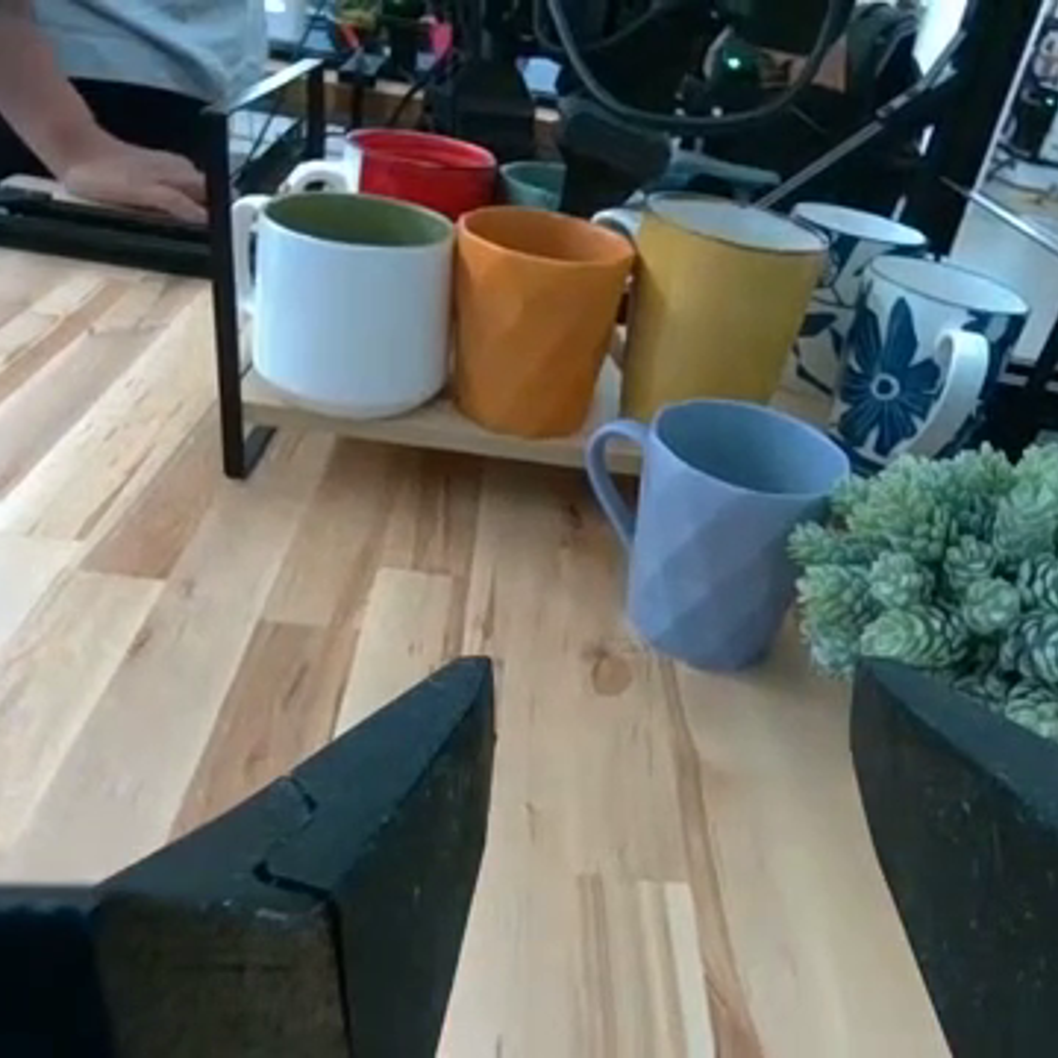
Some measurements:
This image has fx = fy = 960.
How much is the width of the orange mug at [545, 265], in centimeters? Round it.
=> 8 cm
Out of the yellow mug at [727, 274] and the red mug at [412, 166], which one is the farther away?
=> The red mug
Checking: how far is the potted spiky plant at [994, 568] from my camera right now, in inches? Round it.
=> 13 in
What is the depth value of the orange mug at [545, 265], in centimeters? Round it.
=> 44 cm
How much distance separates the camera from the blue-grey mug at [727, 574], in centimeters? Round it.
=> 41 cm
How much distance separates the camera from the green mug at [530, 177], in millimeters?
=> 643 mm
